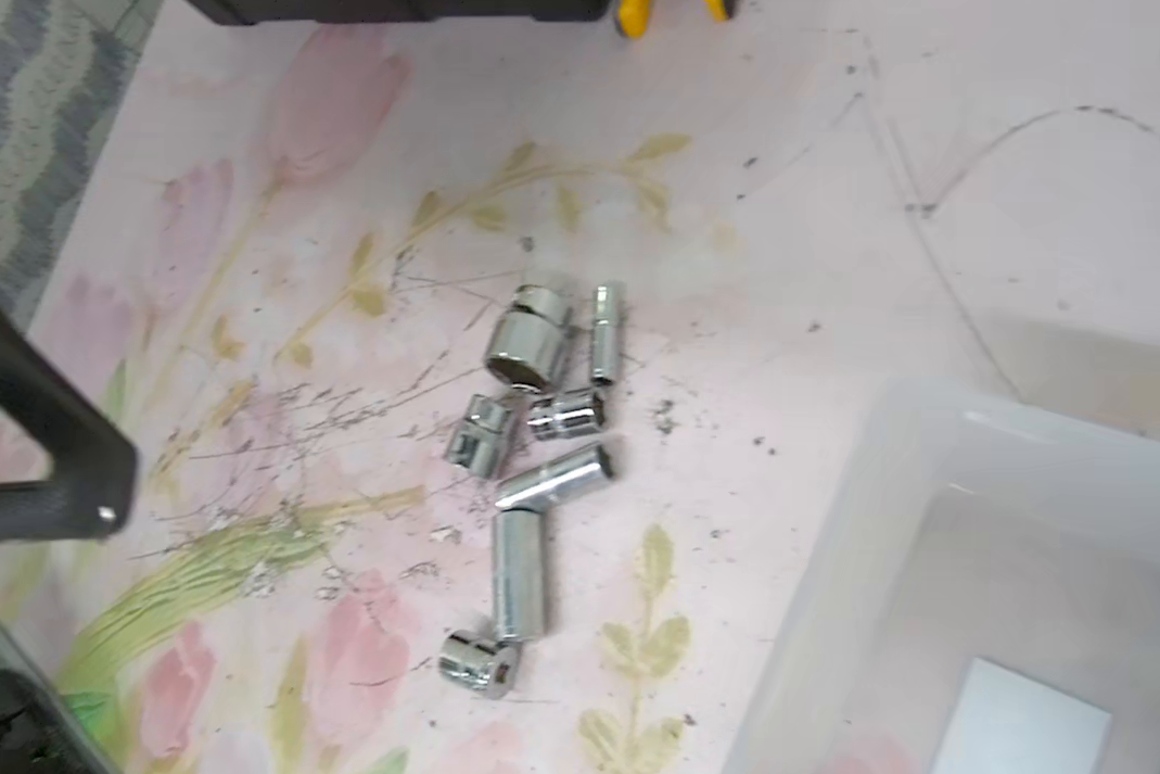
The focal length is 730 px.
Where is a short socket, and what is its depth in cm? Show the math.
Position in the image: (583, 471)
Endpoints: (495, 507), (610, 460)
Size in pixels = √((610 − 495)² + (507 − 460)²) = 124 px
Physical size ≈ 5.1 cm
Distance = focal length × physical size / size in pixels = 730 × 5.1 / 124 = 30.0 cm
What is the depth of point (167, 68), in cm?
52.8
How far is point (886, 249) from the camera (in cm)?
25.6
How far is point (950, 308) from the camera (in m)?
0.24
